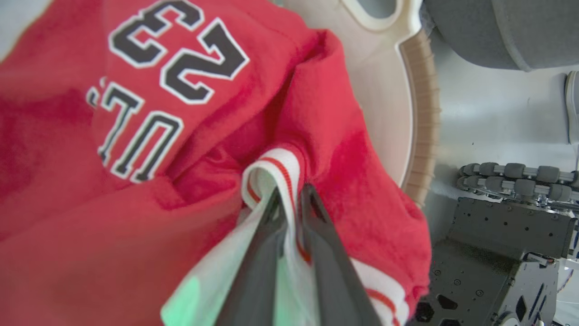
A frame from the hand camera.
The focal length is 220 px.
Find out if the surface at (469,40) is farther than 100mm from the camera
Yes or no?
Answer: yes
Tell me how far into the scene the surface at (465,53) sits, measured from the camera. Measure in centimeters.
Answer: 27.6cm
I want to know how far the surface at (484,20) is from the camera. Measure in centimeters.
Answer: 22.4cm
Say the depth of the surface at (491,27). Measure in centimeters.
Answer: 22.5cm
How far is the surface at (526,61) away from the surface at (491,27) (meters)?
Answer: 0.071m
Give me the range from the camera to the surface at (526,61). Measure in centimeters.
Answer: 24.4cm
